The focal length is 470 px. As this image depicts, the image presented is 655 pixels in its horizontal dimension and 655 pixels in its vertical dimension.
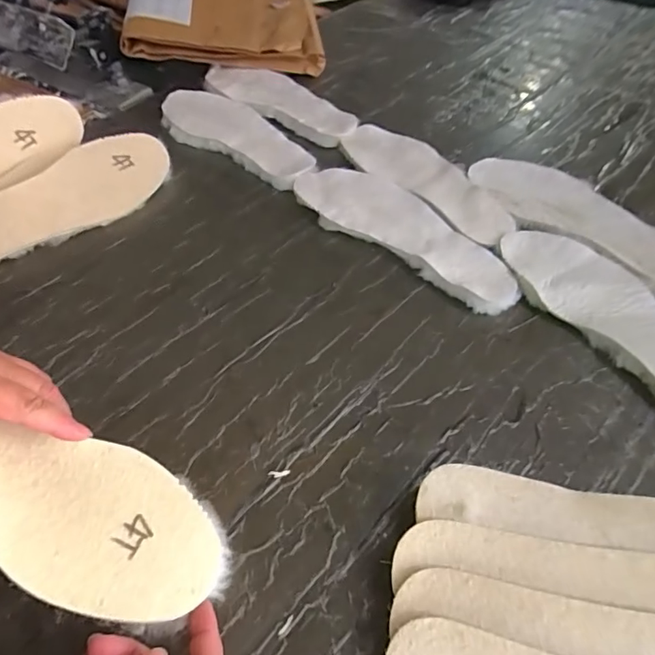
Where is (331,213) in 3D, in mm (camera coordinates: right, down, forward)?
(5, -124, 514)

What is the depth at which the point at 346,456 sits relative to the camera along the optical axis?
0.364 m

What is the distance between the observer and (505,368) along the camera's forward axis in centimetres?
40.6

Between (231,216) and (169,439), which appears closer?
(169,439)

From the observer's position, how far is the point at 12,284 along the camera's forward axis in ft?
1.593

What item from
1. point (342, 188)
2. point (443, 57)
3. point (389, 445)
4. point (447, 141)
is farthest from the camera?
point (443, 57)

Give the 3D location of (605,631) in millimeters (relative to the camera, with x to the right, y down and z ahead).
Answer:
(151, 165, 256)

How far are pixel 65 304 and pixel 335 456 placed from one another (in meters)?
0.309

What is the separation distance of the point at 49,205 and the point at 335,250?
0.309 metres

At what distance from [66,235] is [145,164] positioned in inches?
4.95

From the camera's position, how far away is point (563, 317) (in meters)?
0.430

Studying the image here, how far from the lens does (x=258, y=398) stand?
15.66 inches

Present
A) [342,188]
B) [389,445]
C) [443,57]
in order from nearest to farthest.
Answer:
[389,445]
[342,188]
[443,57]

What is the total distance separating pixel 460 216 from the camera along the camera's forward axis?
51.0 cm

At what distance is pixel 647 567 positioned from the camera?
0.910ft

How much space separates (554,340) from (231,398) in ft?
0.954

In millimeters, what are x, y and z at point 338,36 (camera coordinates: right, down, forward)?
(19, -501, 814)

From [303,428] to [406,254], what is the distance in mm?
212

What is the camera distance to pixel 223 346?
43.1cm

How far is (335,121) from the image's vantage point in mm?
621

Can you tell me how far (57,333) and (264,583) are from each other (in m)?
0.302

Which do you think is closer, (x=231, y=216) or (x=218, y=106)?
(x=231, y=216)

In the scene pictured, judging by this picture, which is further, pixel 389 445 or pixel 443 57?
pixel 443 57
